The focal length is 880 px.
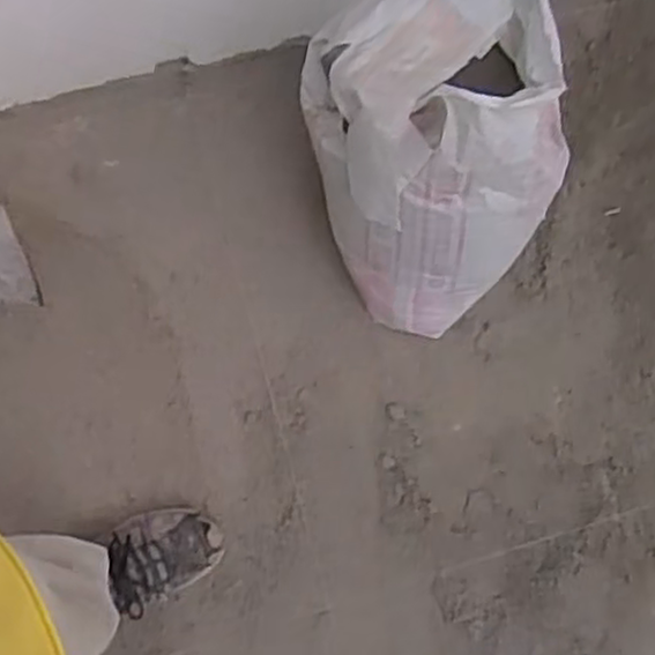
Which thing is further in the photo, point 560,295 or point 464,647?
point 560,295

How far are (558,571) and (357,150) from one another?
25.40 inches

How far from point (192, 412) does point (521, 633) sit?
0.549 meters

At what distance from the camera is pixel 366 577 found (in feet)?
3.982

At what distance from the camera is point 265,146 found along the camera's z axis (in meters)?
1.320

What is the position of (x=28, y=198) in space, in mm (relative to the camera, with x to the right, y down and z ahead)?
(-472, -204, 1395)

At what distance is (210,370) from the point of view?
1.281 meters

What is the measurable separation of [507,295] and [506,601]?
444 mm

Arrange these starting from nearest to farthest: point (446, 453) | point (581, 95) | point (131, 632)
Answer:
point (131, 632) < point (446, 453) < point (581, 95)

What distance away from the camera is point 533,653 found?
3.924 feet

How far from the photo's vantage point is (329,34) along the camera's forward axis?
1.072m

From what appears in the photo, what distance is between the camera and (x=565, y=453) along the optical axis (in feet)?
4.206

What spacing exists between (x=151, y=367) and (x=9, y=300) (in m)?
0.216

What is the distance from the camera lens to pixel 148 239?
1.392 metres

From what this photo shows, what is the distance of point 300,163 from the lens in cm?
128.1

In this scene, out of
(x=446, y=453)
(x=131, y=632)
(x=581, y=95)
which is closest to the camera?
(x=131, y=632)

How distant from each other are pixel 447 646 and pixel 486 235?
0.559m

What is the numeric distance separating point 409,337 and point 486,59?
1.399ft

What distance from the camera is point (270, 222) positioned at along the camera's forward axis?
52.47 inches

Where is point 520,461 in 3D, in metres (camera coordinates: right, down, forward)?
(0.280, 0.195, 1.274)

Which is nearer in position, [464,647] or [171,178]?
[464,647]

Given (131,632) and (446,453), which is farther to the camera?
(446,453)

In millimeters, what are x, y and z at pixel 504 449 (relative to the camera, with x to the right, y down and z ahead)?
(258, 179, 1281)
